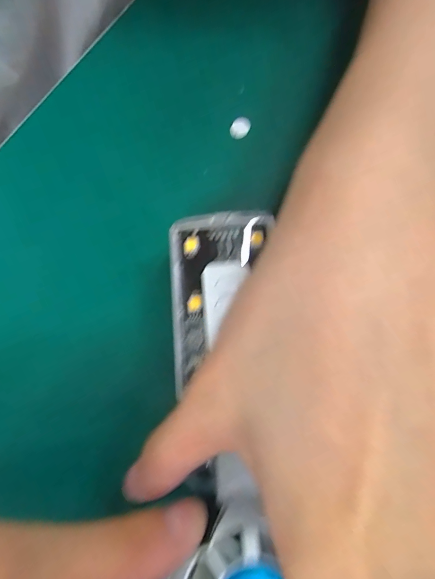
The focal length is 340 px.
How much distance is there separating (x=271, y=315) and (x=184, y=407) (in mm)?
43

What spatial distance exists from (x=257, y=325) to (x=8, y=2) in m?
0.204

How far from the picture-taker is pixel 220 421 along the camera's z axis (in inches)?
3.94

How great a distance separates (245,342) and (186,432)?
0.037 meters

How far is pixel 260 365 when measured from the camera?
0.090 m

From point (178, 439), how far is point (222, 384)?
0.026 m

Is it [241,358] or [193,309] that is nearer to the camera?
[241,358]

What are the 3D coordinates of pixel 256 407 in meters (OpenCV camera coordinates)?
(0.010, 0.031, 0.090)

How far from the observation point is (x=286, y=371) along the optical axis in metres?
0.085

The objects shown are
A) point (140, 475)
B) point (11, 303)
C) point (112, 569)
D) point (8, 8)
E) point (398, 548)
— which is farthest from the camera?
point (11, 303)

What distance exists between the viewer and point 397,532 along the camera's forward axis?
0.068 metres

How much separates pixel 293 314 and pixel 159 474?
0.072 m

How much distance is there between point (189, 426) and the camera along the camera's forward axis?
0.351 feet

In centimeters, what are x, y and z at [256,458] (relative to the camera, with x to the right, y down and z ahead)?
(1.0, 4.4, 9.0)

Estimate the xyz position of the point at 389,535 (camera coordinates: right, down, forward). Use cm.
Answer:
(3.4, 4.9, 6.8)

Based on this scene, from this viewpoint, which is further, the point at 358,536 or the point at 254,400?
the point at 254,400

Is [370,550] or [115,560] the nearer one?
[370,550]

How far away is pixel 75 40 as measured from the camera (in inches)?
8.48

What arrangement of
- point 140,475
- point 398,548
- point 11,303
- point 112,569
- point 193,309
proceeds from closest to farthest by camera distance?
point 398,548, point 112,569, point 140,475, point 193,309, point 11,303

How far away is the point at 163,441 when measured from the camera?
0.369ft

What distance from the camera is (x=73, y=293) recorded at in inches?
8.62

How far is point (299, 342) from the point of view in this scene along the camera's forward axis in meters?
0.086

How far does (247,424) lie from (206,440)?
0.70 inches
